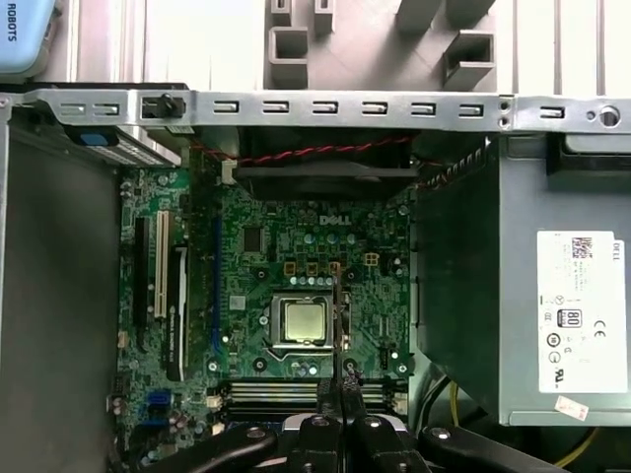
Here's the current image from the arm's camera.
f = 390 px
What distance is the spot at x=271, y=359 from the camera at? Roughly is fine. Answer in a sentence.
Along the camera's viewing axis, the spot at x=271, y=359 is 33 centimeters out.
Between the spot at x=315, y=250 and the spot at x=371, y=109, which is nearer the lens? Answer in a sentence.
From the camera's viewpoint, the closer of the spot at x=371, y=109 and the spot at x=315, y=250 is the spot at x=371, y=109.
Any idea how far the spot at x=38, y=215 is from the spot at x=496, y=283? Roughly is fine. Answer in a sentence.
The Euclidean distance from the spot at x=38, y=215 to the spot at x=496, y=283 measures 25 centimeters.
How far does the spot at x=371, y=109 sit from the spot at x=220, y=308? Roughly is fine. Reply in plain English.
Straight-line distance, the spot at x=220, y=308 to the spot at x=371, y=109: 22 centimeters.
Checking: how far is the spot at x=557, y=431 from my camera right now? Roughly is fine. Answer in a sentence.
The camera is separated from the spot at x=557, y=431 by 30 centimeters.
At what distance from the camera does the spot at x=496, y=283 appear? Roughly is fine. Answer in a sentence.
The distance from the camera to the spot at x=496, y=283 comes out to 19 centimeters.
